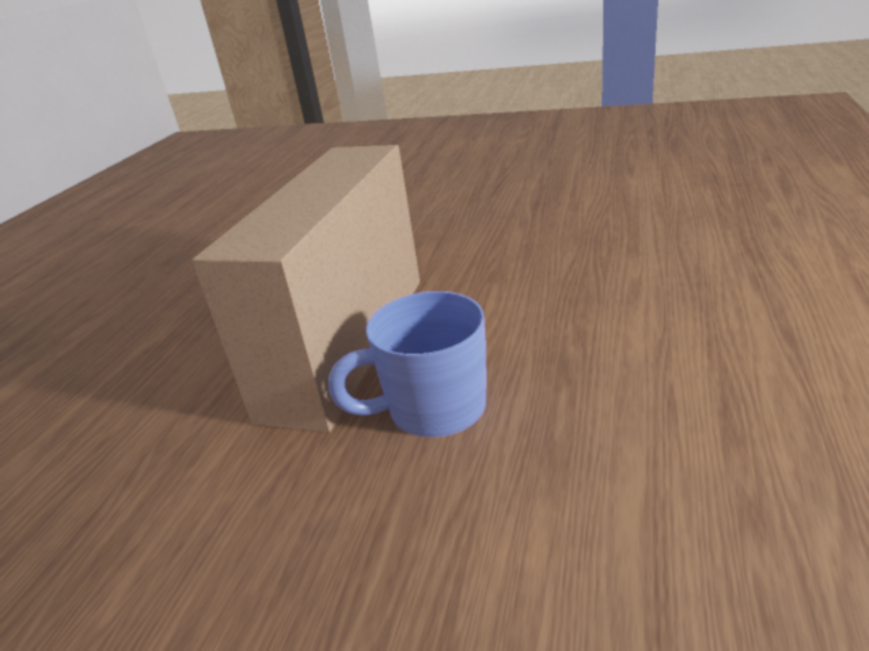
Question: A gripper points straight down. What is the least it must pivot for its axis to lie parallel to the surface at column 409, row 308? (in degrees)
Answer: 2 deg.

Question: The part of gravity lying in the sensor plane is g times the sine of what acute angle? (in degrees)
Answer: 58 deg.

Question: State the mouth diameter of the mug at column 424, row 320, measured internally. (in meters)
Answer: 0.074 m.

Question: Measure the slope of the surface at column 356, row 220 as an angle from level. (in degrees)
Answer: 90 deg.

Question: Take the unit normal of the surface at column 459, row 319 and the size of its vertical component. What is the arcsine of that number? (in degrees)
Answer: 3 deg.

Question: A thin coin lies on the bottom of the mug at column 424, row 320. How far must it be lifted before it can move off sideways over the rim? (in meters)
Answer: 0.067 m.

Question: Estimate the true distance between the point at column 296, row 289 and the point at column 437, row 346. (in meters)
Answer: 0.122 m.

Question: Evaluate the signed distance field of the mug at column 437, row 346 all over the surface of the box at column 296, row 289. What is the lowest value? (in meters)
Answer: 0.009 m.

